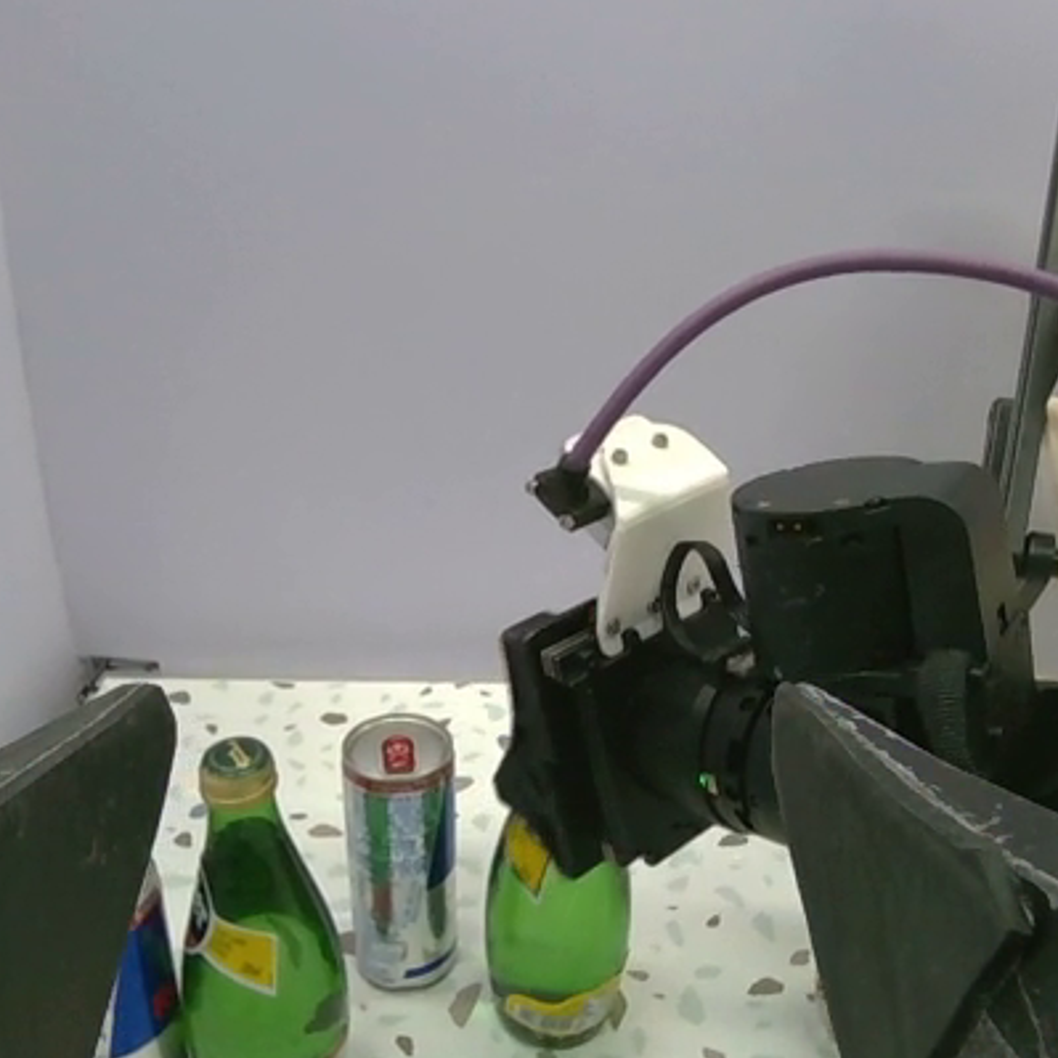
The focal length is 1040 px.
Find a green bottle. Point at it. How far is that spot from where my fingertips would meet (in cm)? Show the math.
Where the fingertips would meet: at (468, 707), depth ~ 14.8 cm
Green bottle: at (263, 958), depth ~ 39.9 cm
Forward = object depth - fingertip depth = 39.9 - 14.8 = 25.1 cm
Right of the fingertips ~ -9.4 cm
Down from the fingertips ~ 14.0 cm
Straight-line distance = sqrt(forward**2 + right**2 + down**2) = sqrt(25.1**2 + (-9.4)**2 + 14.0**2) = 30.2 cm
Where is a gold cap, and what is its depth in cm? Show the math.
Location: (234, 778)
Opposite edges: (200, 771), (274, 771)
Size in pixels = 274 - 200 = 74 px
Actual size ~ 2.7 cm
Distance = focal length * actual size / size in pixels = 1040 * 2.7 / 74 = 37.9 cm
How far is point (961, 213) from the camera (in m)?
0.657
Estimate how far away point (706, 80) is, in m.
0.624
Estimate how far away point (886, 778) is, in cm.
10.6
